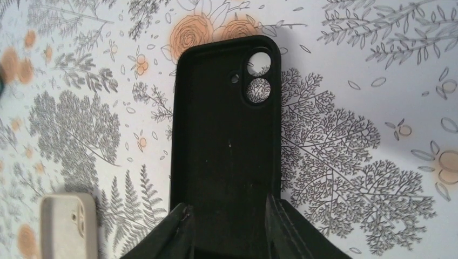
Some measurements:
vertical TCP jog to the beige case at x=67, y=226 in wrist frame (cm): 11.6 down
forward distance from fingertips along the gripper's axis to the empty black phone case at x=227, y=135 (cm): 7.4
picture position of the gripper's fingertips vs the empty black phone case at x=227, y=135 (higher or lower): lower
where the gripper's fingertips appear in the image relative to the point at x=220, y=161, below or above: below
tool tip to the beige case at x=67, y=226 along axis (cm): 9.3
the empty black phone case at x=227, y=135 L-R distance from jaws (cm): 0.6 to the left
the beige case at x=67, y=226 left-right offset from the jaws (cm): 16.9 to the left
